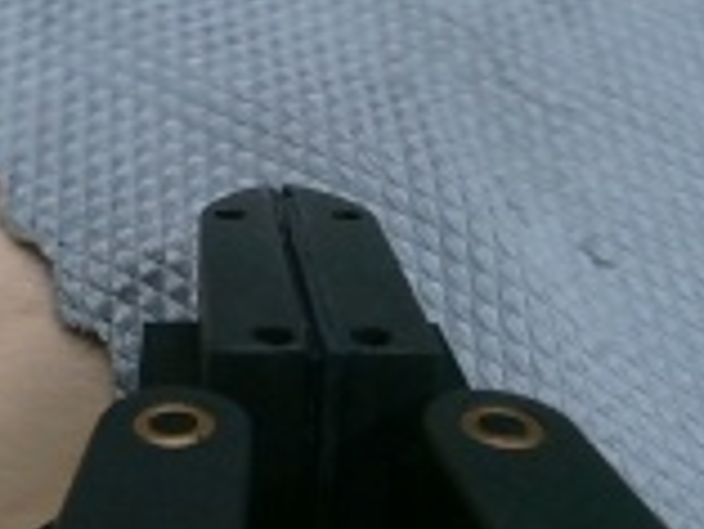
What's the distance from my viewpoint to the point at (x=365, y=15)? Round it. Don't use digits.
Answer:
seven inches
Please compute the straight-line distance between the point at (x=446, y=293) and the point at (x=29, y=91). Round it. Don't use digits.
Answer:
three inches
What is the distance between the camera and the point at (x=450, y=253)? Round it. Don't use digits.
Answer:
five inches
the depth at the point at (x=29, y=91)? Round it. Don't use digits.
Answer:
six inches
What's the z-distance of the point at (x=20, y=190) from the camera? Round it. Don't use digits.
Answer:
five inches
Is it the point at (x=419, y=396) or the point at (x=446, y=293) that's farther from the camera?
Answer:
the point at (x=446, y=293)
